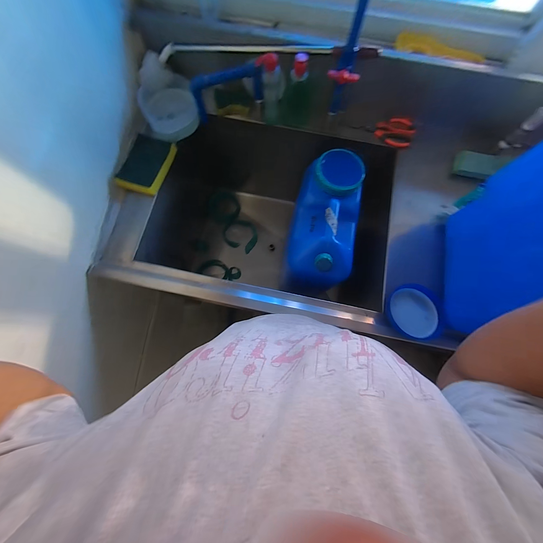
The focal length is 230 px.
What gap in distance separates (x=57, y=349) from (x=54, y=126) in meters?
0.431

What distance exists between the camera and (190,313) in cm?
117.5

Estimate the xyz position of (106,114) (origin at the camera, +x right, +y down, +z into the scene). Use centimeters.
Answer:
(-37.0, -35.1, 52.6)

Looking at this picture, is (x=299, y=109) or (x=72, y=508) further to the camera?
(x=299, y=109)

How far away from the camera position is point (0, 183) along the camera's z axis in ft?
1.155

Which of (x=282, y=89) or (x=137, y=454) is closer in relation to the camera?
(x=137, y=454)

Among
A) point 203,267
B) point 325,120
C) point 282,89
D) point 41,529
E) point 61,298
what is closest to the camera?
point 41,529

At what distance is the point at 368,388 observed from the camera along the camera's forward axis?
0.652 ft

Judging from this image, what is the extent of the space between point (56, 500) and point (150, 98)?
0.793 m

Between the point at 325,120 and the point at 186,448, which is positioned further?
the point at 325,120

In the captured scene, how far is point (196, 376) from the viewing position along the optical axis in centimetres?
21.5

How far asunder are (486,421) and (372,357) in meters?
0.111

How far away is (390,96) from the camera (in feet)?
1.920

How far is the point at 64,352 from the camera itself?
507mm

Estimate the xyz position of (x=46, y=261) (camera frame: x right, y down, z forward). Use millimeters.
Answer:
(-420, -19, 439)

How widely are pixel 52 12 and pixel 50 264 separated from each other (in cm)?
42.5

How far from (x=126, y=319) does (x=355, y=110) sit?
87.4 cm

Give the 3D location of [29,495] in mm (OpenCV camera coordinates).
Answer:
(-159, 147, 154)

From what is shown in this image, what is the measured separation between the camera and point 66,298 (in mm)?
491

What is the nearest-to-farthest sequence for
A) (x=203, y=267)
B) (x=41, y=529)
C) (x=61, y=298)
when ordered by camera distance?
(x=41, y=529), (x=61, y=298), (x=203, y=267)

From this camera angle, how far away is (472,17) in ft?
1.695

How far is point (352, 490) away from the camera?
0.474 feet

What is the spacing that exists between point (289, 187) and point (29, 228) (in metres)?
0.863
